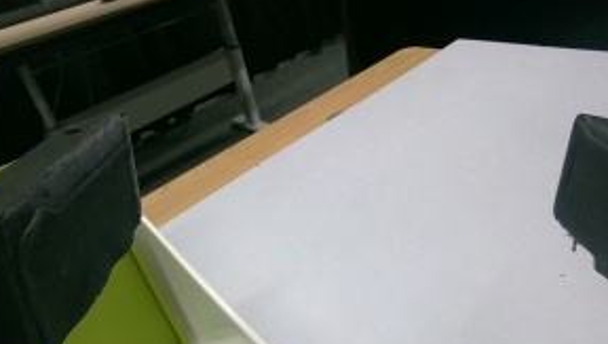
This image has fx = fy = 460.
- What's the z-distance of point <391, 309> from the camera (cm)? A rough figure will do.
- 30cm from the camera.
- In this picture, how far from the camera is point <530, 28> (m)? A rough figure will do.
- Point <530, 28> sits about 1.20m away.
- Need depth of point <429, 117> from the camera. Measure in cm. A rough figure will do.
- Approximately 50cm.
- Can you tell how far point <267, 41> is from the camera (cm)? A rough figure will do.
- Maybe 246cm.
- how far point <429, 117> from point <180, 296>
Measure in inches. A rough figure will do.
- They're about 13in apart.
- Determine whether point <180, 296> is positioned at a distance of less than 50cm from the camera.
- Yes
